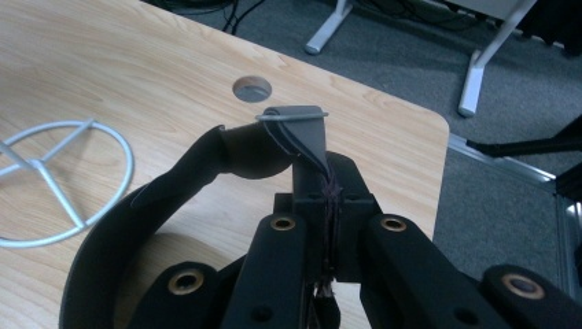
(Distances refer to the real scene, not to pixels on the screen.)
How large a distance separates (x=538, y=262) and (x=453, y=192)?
0.32 metres

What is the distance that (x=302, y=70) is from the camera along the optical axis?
41.0 cm

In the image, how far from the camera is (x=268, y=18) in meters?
1.51

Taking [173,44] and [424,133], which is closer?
[424,133]

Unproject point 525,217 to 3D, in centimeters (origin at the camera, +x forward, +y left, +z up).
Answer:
(103.0, -81.6, -18.6)

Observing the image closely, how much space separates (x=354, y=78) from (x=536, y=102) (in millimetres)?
864

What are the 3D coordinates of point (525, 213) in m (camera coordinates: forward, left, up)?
(1.039, -0.823, -0.173)

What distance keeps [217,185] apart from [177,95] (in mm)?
137

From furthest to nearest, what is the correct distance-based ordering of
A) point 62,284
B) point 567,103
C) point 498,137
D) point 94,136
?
point 567,103 → point 498,137 → point 94,136 → point 62,284

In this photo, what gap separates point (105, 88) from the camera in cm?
35.2

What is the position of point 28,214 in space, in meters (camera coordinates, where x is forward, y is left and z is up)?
(0.262, 0.232, -0.045)

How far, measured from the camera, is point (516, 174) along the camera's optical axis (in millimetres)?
1127

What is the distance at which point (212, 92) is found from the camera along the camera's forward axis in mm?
368

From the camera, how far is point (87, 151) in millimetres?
303

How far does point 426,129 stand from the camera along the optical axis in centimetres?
37.5

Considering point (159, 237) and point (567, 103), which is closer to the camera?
point (159, 237)

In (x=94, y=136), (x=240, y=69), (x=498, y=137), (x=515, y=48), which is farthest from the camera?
(x=515, y=48)

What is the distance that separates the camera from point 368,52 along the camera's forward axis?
1441 millimetres

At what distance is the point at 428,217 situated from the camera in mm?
306

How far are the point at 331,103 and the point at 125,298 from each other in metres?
0.30

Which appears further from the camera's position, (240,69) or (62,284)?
(240,69)

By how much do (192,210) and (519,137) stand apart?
1437mm

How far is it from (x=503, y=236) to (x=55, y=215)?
117.7cm
